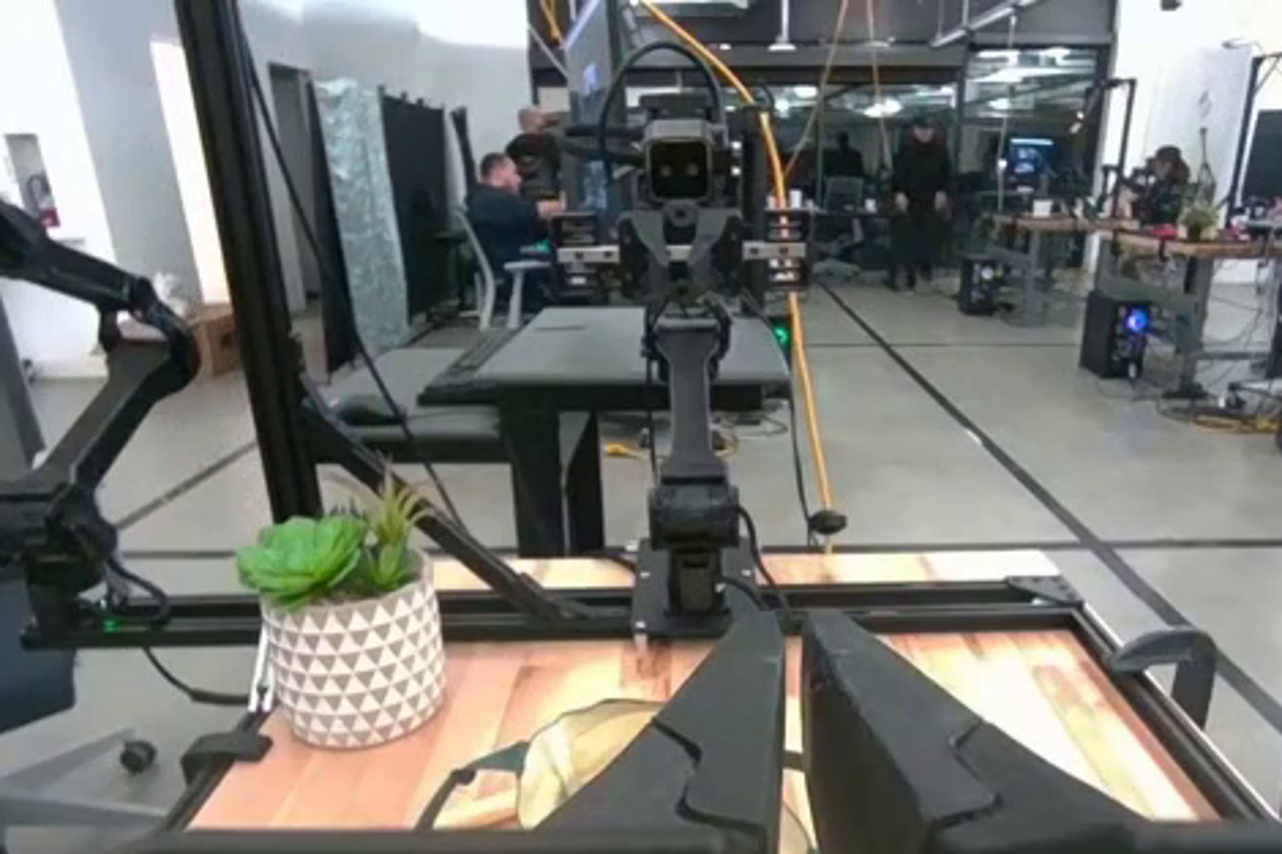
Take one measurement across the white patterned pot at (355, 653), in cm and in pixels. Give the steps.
True size ≈ 12.7 cm
Edge pixels: (273, 685), (440, 646)
Apparent size = √((440 − 273)² + (685 − 646)²) = 171 px
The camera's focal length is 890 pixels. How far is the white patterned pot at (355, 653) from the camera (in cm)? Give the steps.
Distance = focal length × true size / apparent size = 890 × 12.7 / 171 = 66.1 cm
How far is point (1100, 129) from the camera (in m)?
5.84
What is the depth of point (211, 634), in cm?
83.4
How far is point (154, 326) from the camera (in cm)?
95.4
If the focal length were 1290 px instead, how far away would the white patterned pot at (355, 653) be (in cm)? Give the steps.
Distance = focal length × true size / apparent size = 1290 × 12.7 / 171 = 95.8 cm
